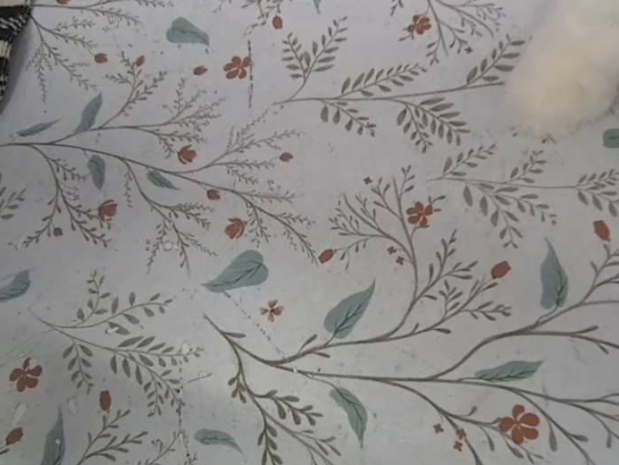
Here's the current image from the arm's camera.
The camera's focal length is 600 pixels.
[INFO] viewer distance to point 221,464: 0.272 m.
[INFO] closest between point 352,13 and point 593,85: Point 593,85.
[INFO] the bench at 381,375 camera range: 0.278 m.
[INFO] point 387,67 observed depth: 0.354 m.
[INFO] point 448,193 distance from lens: 0.312 m.
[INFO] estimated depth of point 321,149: 0.338 m.
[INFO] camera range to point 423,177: 0.319 m.
